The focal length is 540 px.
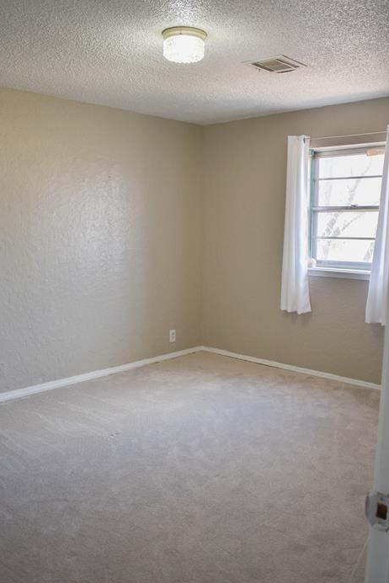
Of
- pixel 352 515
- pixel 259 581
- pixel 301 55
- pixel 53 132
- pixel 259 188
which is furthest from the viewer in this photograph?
pixel 259 188

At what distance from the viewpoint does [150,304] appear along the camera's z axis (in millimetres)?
5304

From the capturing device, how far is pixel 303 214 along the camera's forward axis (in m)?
4.80

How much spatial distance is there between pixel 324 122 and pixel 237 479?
3.19 m

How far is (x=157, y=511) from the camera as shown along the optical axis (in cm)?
263

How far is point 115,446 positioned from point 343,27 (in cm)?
269

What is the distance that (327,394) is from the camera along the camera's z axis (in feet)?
14.5

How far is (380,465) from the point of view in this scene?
88 cm

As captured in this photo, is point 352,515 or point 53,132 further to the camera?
point 53,132

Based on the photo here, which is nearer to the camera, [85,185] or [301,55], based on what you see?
[301,55]

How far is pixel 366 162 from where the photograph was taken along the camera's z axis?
182 inches

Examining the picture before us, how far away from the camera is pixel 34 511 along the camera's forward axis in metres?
2.62

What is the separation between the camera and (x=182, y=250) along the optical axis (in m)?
5.58

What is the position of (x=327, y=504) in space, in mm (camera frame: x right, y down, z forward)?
(671, 1071, 2718)

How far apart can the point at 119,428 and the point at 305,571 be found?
68.6 inches

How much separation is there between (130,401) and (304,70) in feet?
8.77

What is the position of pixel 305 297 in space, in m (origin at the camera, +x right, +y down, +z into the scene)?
(1.00, 0.05, 4.88)

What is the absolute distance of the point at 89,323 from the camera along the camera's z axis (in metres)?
4.76

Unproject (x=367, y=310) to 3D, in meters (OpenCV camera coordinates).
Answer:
(1.41, 0.15, 4.43)

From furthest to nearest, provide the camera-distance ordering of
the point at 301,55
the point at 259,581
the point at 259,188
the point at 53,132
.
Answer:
the point at 259,188 → the point at 53,132 → the point at 301,55 → the point at 259,581

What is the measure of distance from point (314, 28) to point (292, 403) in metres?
2.64

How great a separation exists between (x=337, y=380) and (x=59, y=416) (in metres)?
2.41

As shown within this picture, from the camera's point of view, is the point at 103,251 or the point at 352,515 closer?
the point at 352,515
